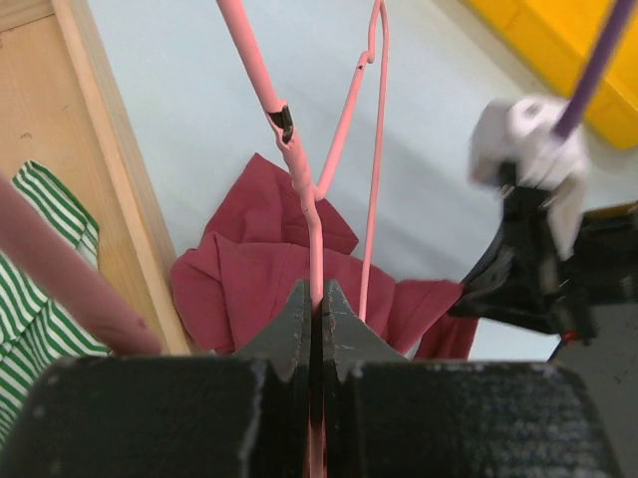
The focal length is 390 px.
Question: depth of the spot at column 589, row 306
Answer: 22.4 centimeters.

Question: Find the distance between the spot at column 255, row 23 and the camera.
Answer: 41.0 centimeters.

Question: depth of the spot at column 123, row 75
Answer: 40.4 centimeters.

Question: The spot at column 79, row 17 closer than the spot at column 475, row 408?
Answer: No.

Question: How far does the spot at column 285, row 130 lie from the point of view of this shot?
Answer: 9.5 centimeters.

